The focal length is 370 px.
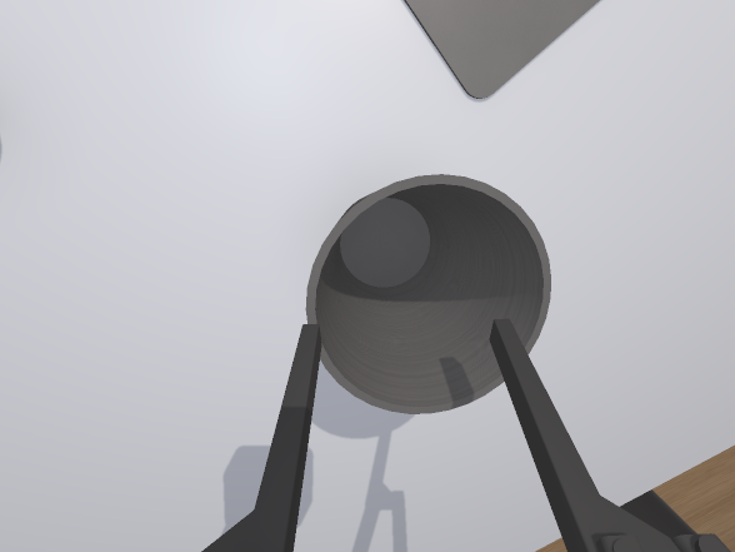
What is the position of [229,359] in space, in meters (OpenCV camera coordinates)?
(-0.084, 0.051, 0.237)

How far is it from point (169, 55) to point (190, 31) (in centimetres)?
1.6

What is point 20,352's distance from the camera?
22.1 centimetres

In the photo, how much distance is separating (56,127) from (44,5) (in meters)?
0.053

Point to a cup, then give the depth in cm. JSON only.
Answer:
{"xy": [426, 292], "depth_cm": 21.0}

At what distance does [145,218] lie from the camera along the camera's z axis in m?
0.208

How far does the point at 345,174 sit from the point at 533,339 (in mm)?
134

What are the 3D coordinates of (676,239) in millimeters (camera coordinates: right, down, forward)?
(217, -26, 251)

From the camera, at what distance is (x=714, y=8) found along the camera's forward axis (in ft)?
0.684

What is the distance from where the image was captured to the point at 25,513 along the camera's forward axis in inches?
9.88

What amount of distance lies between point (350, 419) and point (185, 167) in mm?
187

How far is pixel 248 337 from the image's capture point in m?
0.234

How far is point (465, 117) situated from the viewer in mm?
211

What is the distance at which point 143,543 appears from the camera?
0.268 meters

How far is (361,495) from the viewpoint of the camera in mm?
280
